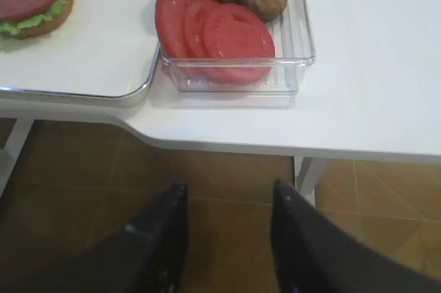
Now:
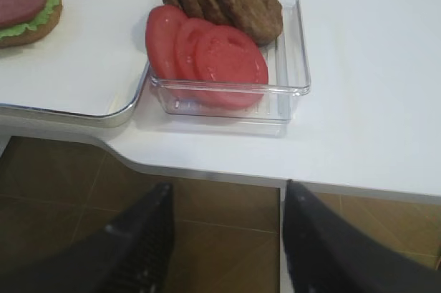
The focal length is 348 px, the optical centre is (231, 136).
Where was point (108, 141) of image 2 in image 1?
[126, 120]
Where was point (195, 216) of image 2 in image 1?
[211, 195]
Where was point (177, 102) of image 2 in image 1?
[189, 80]
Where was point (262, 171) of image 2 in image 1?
[272, 140]
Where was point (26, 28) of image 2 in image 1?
[42, 19]
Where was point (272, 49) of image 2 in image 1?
[277, 24]
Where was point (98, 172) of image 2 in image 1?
[116, 157]
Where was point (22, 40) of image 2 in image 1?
[39, 30]
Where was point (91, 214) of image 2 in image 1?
[113, 198]
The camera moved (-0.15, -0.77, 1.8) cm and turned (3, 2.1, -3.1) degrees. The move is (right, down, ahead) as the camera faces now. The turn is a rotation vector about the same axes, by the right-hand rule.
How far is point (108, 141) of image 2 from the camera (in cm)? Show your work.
Match in image 1: (126, 120)
Lens distortion: small
With the camera's turn undone = (126, 120) rotated by (-3, -2.1, 3.1) degrees = (113, 132)
Shift in y = 132 − 141 = -9 px, too small to triangulate
Depth by eye ≈ 30.3 cm
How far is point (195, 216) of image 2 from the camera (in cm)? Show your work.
Match in image 1: (211, 195)
Lens distortion: small
With the camera's turn undone = (211, 195) rotated by (-3, -2.1, 3.1) degrees = (194, 213)
Shift in y = 213 − 216 = -3 px, too small to triangulate
Depth by eye ≈ 116.4 cm
